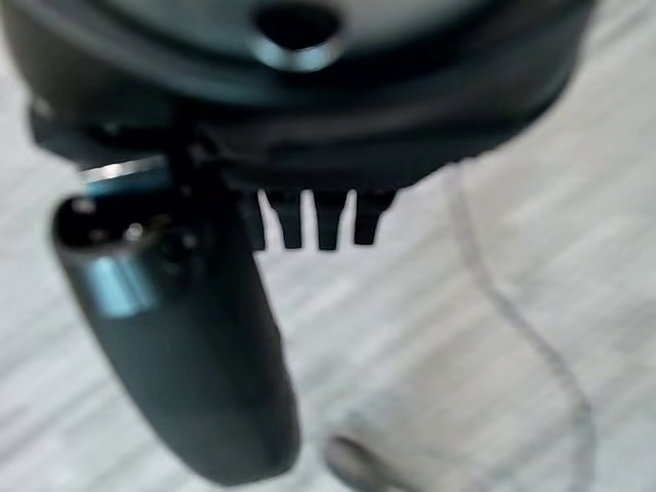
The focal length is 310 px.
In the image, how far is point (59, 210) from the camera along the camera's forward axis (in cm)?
6.7

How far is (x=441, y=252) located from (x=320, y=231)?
0.561 metres

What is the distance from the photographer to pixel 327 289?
673mm

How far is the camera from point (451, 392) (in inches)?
22.20

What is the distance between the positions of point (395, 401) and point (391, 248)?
0.994ft

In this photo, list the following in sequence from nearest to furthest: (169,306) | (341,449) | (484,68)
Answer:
1. (484,68)
2. (169,306)
3. (341,449)

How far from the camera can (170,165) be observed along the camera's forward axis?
0.199 ft

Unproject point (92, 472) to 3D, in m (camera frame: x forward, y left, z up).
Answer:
(0.671, 0.515, -0.472)

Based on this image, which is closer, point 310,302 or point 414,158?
point 414,158

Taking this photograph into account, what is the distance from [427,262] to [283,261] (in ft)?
1.053

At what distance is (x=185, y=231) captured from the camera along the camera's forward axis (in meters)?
0.064

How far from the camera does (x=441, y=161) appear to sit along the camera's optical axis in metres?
0.063

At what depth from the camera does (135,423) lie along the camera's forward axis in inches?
26.80

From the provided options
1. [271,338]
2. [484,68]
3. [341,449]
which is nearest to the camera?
[484,68]

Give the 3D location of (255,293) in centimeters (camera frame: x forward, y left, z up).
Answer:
(7.8, 1.8, -0.9)

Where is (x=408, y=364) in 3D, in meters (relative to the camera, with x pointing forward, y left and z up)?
(0.593, -0.157, -0.206)

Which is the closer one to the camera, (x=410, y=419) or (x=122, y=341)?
(x=122, y=341)

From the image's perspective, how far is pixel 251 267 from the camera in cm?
7.8

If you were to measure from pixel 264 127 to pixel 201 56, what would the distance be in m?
0.013

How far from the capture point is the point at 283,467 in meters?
0.100

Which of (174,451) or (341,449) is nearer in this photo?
(174,451)

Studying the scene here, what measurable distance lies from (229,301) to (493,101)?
0.210 ft

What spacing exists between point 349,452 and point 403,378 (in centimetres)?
16.4
